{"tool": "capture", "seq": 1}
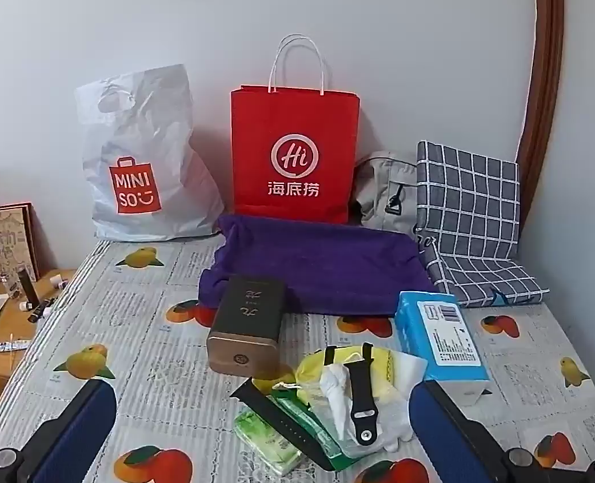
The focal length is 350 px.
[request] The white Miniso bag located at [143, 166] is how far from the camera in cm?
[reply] 52.3 cm
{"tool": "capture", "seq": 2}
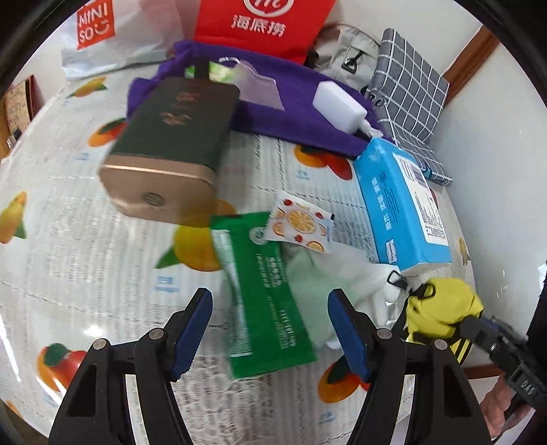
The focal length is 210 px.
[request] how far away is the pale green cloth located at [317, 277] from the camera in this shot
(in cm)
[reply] 15.8 cm
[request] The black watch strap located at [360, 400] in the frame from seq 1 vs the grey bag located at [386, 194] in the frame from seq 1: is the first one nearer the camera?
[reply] yes
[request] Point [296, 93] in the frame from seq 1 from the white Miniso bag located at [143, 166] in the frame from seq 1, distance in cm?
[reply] 28.7 cm
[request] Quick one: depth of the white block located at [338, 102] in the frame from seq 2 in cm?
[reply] 23.9 cm
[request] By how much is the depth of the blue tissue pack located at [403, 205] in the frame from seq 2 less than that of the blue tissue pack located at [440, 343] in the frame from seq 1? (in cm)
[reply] 21.8 cm
